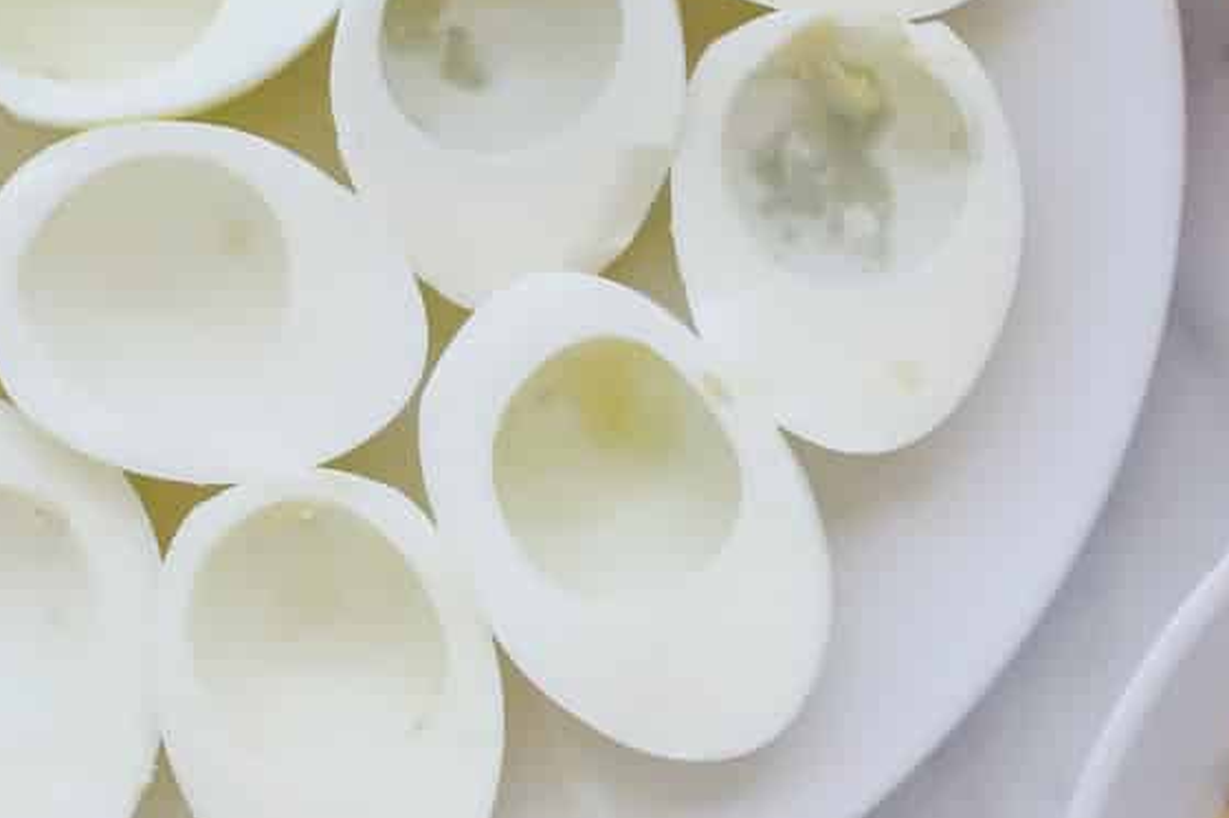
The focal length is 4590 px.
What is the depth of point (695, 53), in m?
0.513
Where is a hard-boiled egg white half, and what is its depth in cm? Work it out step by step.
Position in the image: (629, 517)
Edge pixels: (493, 302), (766, 739)
Apparent size = sqrt((766 - 493)^2 + (739 - 302)^2) = 515 px
True size ≈ 5.6 cm
Distance = focal length * true size / apparent size = 4590 * 5.6 / 515 = 49.9 cm
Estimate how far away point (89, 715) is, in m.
0.506
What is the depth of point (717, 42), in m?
0.502
